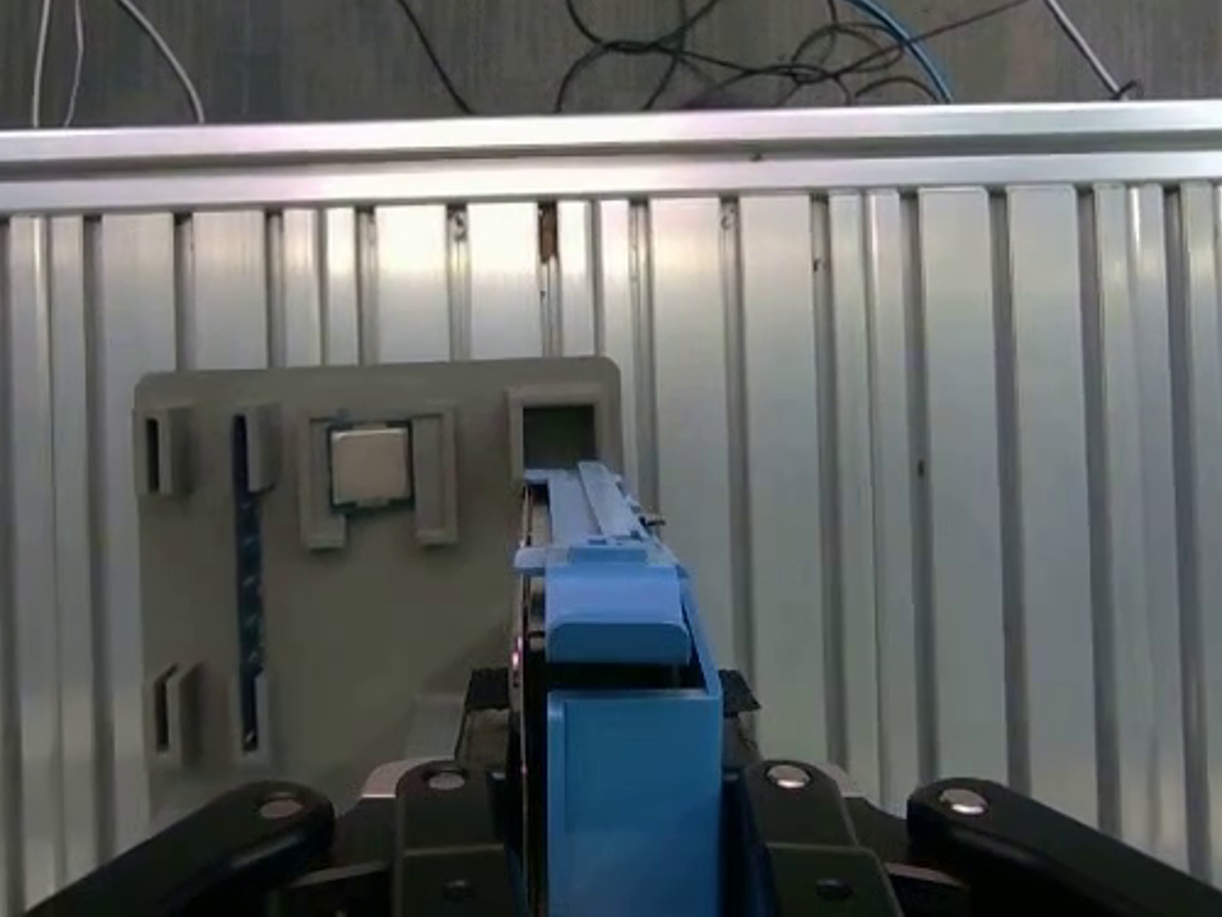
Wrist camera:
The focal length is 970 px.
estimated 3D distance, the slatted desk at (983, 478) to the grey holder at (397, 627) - 26.4 cm.
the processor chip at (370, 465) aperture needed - 3.2 cm.
